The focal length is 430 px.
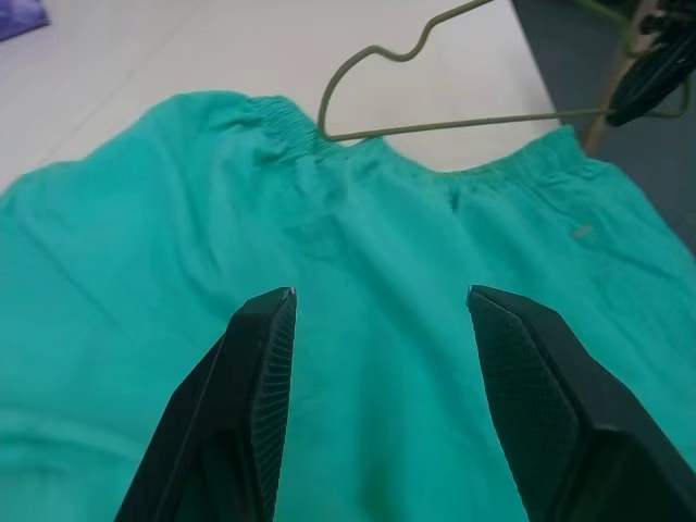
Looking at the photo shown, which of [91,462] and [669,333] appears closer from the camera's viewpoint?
[91,462]

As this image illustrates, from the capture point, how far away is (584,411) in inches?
2.36

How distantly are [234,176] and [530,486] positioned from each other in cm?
22.2

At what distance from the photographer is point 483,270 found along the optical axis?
0.225 m

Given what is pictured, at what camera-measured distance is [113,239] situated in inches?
8.80

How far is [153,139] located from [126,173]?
0.104 ft

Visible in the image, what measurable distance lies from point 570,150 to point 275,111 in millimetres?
195

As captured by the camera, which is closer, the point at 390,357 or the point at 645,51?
the point at 390,357

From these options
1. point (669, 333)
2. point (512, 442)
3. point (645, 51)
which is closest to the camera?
point (512, 442)

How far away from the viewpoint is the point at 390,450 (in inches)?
6.63

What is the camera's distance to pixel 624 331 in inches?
8.56

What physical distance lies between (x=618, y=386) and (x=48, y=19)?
0.605 meters

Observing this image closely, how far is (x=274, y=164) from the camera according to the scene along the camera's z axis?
274 millimetres

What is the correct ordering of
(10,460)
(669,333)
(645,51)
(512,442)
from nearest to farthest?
(512,442) → (10,460) → (669,333) → (645,51)

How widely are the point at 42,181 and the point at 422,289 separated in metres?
0.231

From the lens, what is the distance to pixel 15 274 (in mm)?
212

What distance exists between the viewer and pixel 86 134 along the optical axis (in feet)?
1.043

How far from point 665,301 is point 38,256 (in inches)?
13.01

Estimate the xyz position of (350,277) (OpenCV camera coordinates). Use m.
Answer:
(0.000, 0.007, 0.214)

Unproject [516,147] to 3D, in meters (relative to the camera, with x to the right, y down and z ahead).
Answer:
(0.123, -0.087, 0.319)

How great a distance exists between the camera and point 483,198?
0.252m

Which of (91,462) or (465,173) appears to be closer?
(91,462)

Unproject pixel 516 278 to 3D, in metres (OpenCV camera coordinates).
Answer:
(0.087, 0.008, 0.224)
